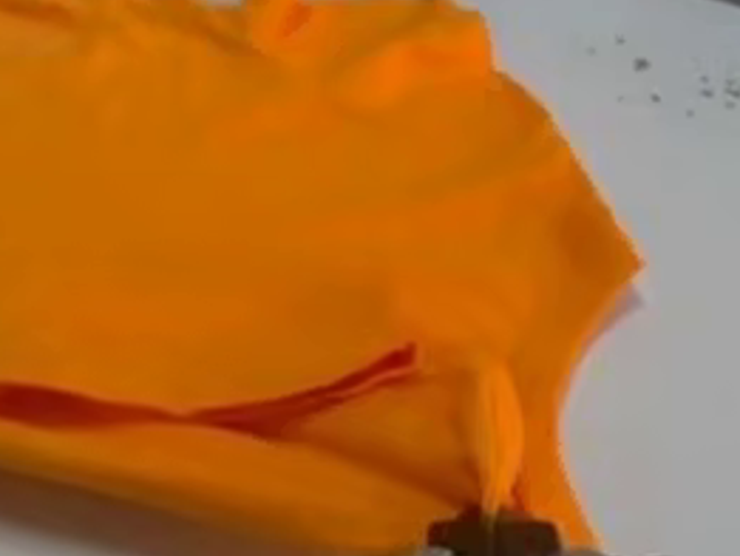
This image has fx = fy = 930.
What's the 3D distance point <350, 384> to point <182, 540>, in centimetres? Return JSON. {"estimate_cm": 6.7}
Find the distance between point <24, 367> and point <463, 185>. (Unit: centimetres) Return JSON. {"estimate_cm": 18.6}
What's the camera depth reading for point <273, 131>, in centimetres? Return JSON. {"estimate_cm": 40.3}
Checking: how far is point <350, 384> from my camera right now, in centimetres? Return JSON. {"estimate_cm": 28.1}
Please tell me the depth of point <182, 540> as seen from the camera. (Unit: centimetres) Return JSON. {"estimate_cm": 24.7}
